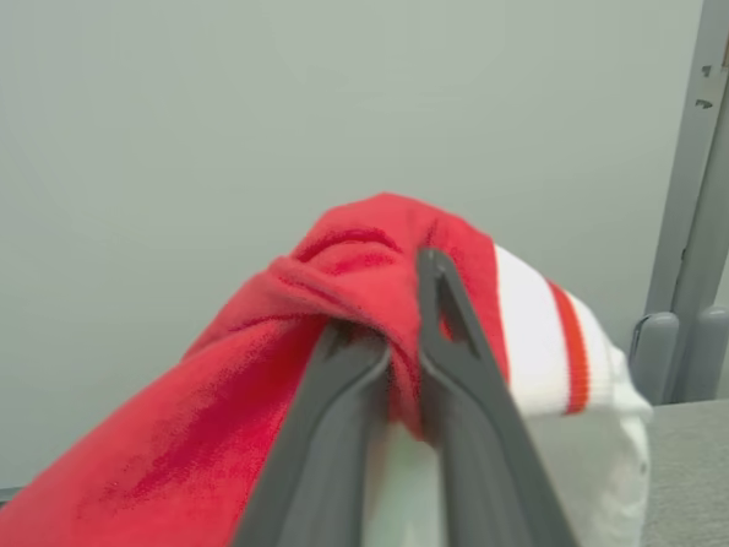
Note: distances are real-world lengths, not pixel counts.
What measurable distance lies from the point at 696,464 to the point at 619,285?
29.7cm

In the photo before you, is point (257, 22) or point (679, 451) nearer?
point (679, 451)

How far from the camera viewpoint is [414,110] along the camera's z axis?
0.50 m

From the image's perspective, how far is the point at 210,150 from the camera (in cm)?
51.3

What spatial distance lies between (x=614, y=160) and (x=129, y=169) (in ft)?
1.41

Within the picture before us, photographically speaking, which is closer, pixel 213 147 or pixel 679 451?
pixel 679 451

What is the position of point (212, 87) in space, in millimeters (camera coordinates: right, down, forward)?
(-124, -153, 484)

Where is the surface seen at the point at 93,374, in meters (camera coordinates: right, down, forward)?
(-0.283, 0.106, 0.642)

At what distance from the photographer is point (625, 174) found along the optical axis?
20.89 inches

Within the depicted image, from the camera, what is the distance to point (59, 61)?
0.47 metres

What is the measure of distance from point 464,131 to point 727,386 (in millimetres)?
440

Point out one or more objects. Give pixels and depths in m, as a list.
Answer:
- pale wall [91, 58]: 0.470 m

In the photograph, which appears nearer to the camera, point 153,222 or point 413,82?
point 413,82

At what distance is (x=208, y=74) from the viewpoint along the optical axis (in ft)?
1.57

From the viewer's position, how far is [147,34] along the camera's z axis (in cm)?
46.1

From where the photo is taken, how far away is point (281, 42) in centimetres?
46.6

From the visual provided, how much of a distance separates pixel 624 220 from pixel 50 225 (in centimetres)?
53.1

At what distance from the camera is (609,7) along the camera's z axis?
454 millimetres
